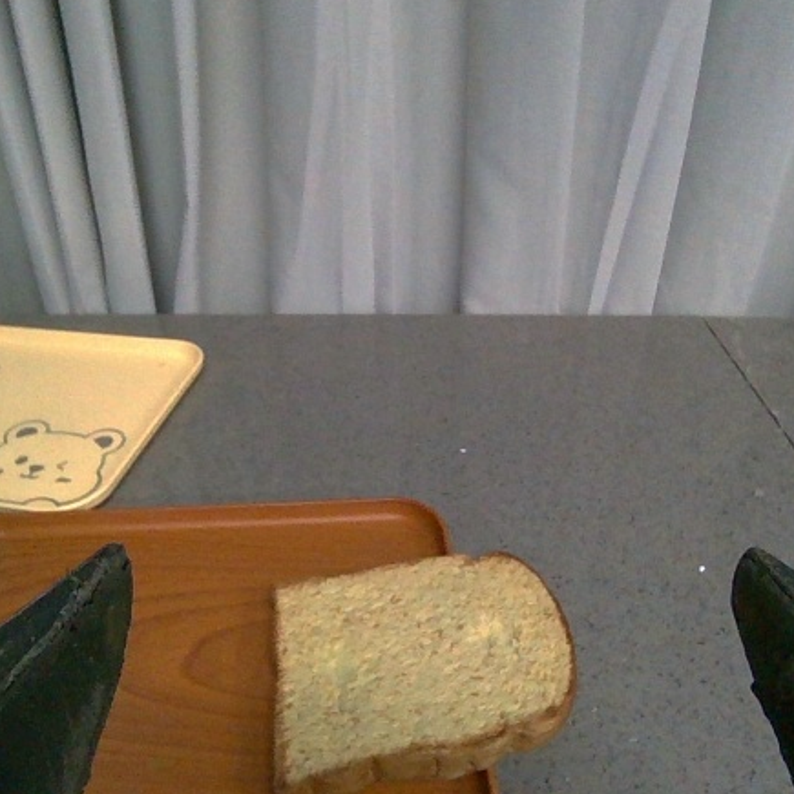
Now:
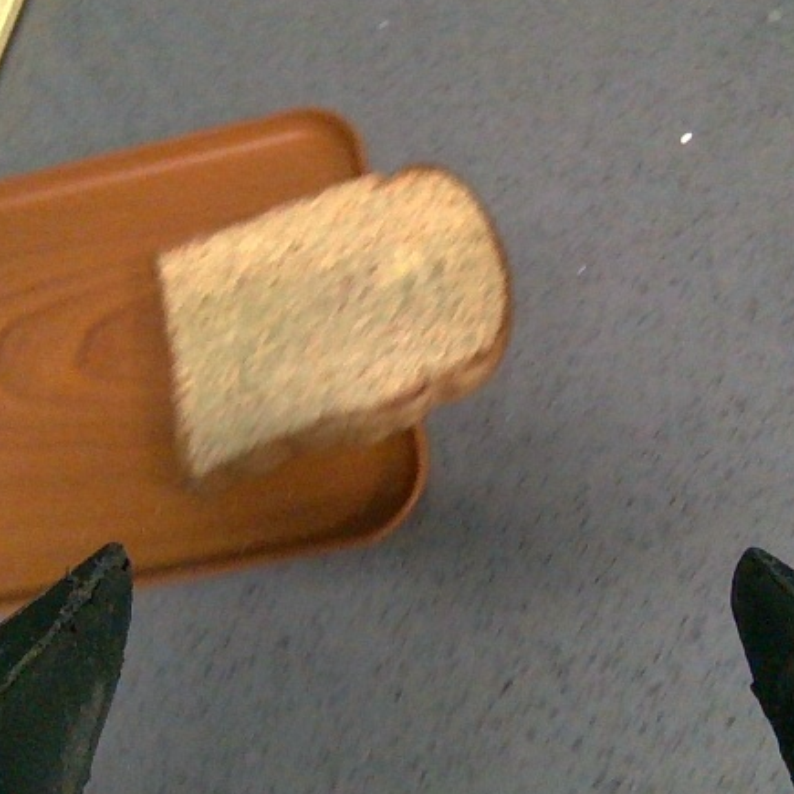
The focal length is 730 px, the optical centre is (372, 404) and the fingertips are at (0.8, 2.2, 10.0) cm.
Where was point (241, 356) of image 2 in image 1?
[342, 682]
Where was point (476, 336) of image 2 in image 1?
[548, 694]
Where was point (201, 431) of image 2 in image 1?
[299, 742]
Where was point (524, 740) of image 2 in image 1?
out of view
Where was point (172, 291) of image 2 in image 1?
[285, 619]
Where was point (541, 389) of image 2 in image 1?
[595, 758]
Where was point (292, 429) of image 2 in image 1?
[384, 752]
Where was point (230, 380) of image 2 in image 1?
[330, 701]
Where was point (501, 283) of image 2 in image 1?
[567, 654]
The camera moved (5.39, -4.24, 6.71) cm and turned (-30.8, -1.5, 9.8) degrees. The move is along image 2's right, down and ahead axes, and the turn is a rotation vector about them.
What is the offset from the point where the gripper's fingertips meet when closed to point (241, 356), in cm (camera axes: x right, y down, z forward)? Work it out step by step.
Match in image 1: (342, 682)
Lens distortion: small
Without the rotation = (342, 682) rotated by (30.8, 1.5, -9.8) degrees = (375, 277)
Parallax in x = 375 - 241 = 134 px
Pixels from centre = 375 - 372 = 3 px
Depth = (focal length × move right - pixels from centre × move ahead) / parallax = (730 × 5.39 - 3 × 6.71) / 134 = (3934.7 - 20.13) / 134 = 3914.57 / 134 = 29.2 cm
Right of the camera = (x - centre x) × depth / focal length = (241 - 372) × 29.2 / 730 = -5.2 cm
Down from the camera = (y - centre y) × depth / focal length = (356 - 404) × 29.2 / 730 = -1.9 cm
Offset = (right, down, depth) - fingertips = (-5.2, -1.9, 29.2) - (0.8, 2.2, 10.0) = (-6.0, -4.1, 19.2) cm
Would the fingertips close on that exact spot? no
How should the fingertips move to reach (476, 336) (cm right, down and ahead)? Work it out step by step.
Match in image 1: (548, 694)
Lens distortion: small
Without the rotation = (548, 694) rotated by (30.8, 1.5, -9.8) degrees = (571, 255)
Parallax in x = 571 - 476 = 95 px
Pixels from centre = 571 - 372 = 199 px
Depth = (focal length × move right - pixels from centre × move ahead) / parallax = (730 × 5.39 - 199 × 6.71) / 95 = (3934.7 - 1335.29) / 95 = 2599.41 / 95 = 27.4 cm
Right of the camera = (x - centre x) × depth / focal length = (476 - 372) × 27.4 / 730 = 3.9 cm
Down from the camera = (y - centre y) × depth / focal length = (336 - 404) × 27.4 / 730 = -2.6 cm
Offset = (right, down, depth) - fingertips = (3.9, -2.6, 27.4) - (0.8, 2.2, 10.0) = (3.1, -4.8, 17.4) cm
Would the fingertips close on that exact spot? no
